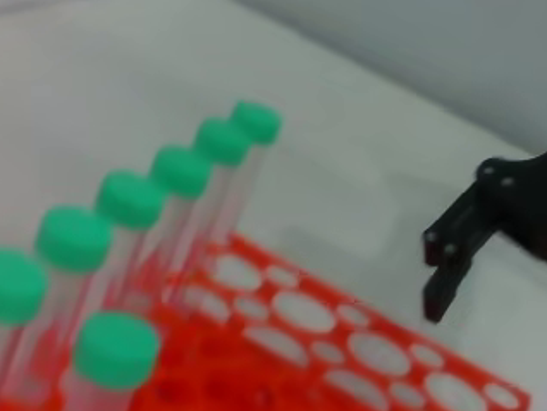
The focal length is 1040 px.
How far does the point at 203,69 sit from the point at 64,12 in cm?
10.7

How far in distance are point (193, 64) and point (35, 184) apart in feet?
0.840

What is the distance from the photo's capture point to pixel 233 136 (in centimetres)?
40.9

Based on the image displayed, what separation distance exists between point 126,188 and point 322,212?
1.068ft

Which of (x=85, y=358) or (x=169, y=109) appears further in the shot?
(x=169, y=109)

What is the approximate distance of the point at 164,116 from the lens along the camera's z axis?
2.258 ft

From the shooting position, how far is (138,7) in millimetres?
845

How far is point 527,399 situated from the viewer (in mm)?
442

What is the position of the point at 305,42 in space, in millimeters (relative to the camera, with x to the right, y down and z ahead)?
(28, -146, 935)

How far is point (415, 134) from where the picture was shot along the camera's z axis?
842 mm

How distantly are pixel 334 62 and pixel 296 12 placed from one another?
75mm

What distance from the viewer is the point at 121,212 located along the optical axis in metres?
0.339

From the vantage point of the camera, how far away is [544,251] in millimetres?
450

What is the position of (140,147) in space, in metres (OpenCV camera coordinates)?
(-0.080, -0.035, 0.640)

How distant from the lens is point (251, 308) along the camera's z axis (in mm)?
444

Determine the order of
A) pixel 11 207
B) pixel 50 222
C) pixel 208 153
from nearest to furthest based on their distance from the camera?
pixel 50 222, pixel 208 153, pixel 11 207

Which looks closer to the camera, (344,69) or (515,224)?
(515,224)

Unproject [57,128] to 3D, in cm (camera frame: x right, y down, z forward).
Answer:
(-12.5, -4.5, 62.0)

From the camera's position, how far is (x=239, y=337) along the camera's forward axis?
0.415 metres

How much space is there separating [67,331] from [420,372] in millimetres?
168

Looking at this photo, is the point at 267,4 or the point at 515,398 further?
the point at 267,4

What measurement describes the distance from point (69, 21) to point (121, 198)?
1.494ft

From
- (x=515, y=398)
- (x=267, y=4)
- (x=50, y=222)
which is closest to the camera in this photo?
(x=50, y=222)
